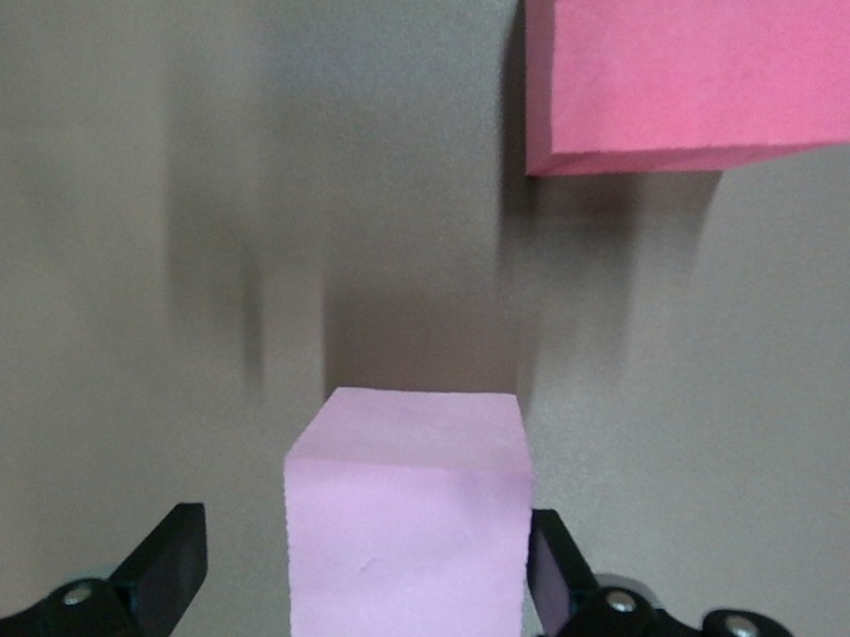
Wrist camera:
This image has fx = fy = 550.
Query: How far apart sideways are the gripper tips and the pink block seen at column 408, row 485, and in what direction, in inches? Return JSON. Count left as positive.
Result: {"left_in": -0.5}
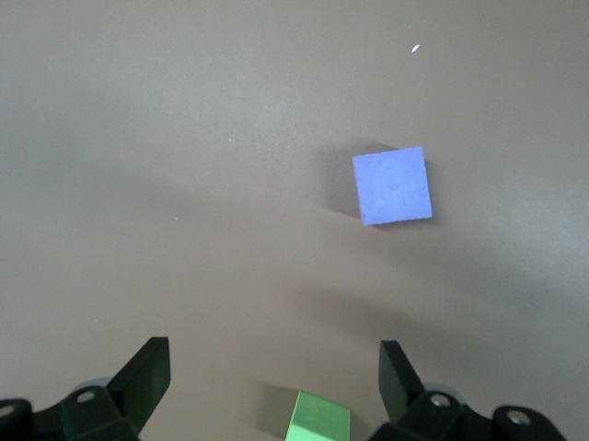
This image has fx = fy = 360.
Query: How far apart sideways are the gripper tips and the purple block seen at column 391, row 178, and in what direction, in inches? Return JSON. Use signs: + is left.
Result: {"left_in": -3.6}
